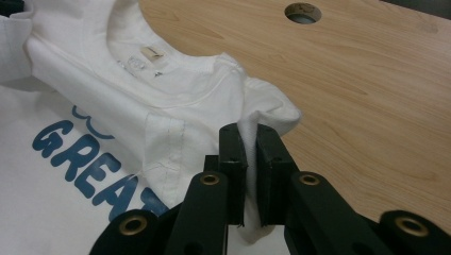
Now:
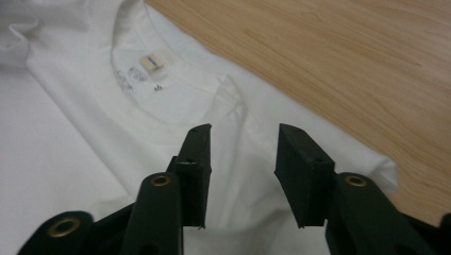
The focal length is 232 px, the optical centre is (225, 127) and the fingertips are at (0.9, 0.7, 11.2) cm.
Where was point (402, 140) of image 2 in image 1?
[350, 159]
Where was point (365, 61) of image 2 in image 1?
[321, 94]
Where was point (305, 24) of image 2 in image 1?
[272, 66]
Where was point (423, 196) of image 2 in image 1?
[367, 204]
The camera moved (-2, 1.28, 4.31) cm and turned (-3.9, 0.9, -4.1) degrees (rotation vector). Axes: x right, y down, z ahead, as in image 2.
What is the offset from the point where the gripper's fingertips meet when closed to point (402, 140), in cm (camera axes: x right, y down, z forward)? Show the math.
Same point in image 1: (350, 159)
Lens distortion: small
With the camera's turn undone = (350, 159) rotated by (3.9, -0.9, 4.1) degrees = (342, 151)
Disparity in x = 342 - 402 = -60 px
Pixels from centre = 342 - 225 = 117 px
Depth = (focal length * move right - pixels from centre * move ahead) / disparity = (232 * (-2) - 117 * 4.31) / (-60) = (-464 - 504.27) / (-60) = -968.27 / (-60) = 16.1 cm
Right of the camera ~ 12.5 cm
Down from the camera ~ 1.0 cm
From the fingertips = (right, down, depth) - fingertips = (12.5, 1.0, 16.1) - (0.9, 0.7, 11.2) = (11.6, 0.3, 4.9) cm
Between the fingers? no
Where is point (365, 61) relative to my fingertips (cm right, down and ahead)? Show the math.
Same point in image 1: (321, 94)
Lens distortion: small
With the camera's turn undone = (321, 94) rotated by (3.9, -0.9, 4.1) degrees = (320, 85)
Disparity in x = 320 - 365 = -45 px
Pixels from centre = 320 - 225 = 95 px
Depth = (focal length * move right - pixels from centre * move ahead) / disparity = (232 * (-2) - 95 * 4.31) / (-45) = (-464 - 409.45) / (-45) = -873.45 / (-45) = 19.4 cm
Right of the camera = (x - centre x) * depth / focal length = (365 - 225) * 19.4 / 232 = 11.7 cm
Down from the camera = (y - centre y) * depth / focal length = (61 - 127) * 19.4 / 232 = -5.5 cm
From the fingertips = (right, down, depth) - fingertips = (11.7, -5.5, 19.4) - (0.9, 0.7, 11.2) = (10.8, -6.2, 8.2) cm
Between the fingers? no
